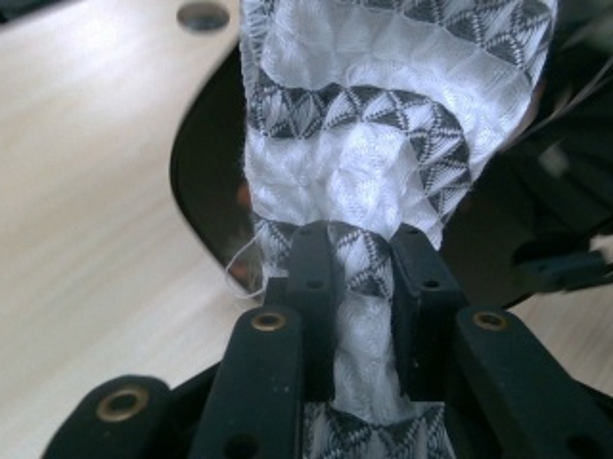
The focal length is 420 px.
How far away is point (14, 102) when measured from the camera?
32.9 cm

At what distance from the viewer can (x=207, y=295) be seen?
0.910ft

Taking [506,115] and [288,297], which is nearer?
[288,297]

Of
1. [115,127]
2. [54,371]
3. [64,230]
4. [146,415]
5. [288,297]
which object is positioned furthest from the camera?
[115,127]

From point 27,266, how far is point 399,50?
0.277 meters

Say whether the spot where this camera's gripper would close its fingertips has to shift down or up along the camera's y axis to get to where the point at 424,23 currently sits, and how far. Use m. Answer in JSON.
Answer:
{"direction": "up", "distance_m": 0.055}

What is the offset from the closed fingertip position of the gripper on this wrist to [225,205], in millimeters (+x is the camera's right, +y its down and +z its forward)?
(-48, -18, 73)

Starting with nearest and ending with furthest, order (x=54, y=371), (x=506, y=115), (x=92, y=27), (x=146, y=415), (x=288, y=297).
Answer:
(x=146, y=415), (x=288, y=297), (x=506, y=115), (x=54, y=371), (x=92, y=27)

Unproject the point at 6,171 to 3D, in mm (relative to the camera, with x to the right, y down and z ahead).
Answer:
(-215, -42, 301)

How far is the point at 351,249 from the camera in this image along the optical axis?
0.089 metres

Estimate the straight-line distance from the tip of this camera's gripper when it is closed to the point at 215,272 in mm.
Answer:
189

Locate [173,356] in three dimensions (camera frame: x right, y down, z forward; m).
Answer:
(-0.082, 0.079, 0.258)

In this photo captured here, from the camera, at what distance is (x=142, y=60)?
363mm

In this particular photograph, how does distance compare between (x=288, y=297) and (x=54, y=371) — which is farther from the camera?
(x=54, y=371)

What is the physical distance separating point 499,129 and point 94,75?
1.153 feet

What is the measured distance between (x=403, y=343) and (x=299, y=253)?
27 mm

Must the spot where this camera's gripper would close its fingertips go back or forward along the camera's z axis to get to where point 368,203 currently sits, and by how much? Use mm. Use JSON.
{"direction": "back", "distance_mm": 23}

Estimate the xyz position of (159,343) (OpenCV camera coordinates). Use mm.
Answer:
(-91, 71, 261)

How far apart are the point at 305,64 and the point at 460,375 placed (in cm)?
7.3

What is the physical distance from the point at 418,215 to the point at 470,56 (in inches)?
1.51

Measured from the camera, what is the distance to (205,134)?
154 mm

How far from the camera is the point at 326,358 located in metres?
0.077

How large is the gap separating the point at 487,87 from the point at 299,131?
45 millimetres

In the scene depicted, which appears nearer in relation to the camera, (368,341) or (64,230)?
(368,341)

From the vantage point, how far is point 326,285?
0.076 meters

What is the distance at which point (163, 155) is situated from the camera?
1.056 ft

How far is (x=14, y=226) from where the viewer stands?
28.4 cm
